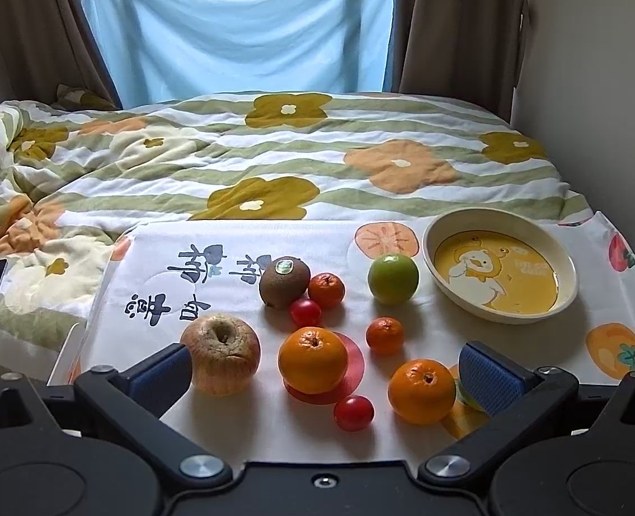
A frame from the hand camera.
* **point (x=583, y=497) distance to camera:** 1.8 in
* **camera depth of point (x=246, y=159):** 42.6 in
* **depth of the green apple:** 16.6 in
